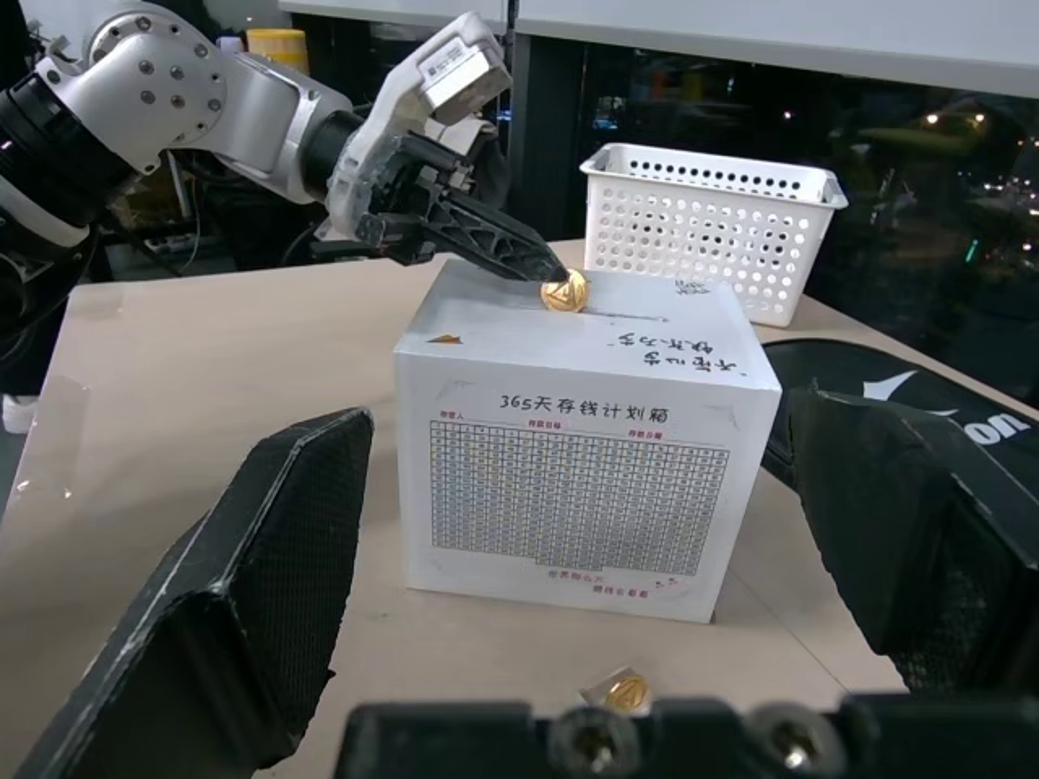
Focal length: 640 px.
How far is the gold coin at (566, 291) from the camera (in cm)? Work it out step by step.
Actual size: about 2.3 cm
Edges: (539, 291), (588, 291)
Size in pixels = 588 - 539 = 49 px
Distance from the camera = focal length * actual size / size in pixels = 640 * 2.3 / 49 = 30.0 cm
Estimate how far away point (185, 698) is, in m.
0.06
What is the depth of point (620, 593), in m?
0.32
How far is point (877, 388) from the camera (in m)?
0.52
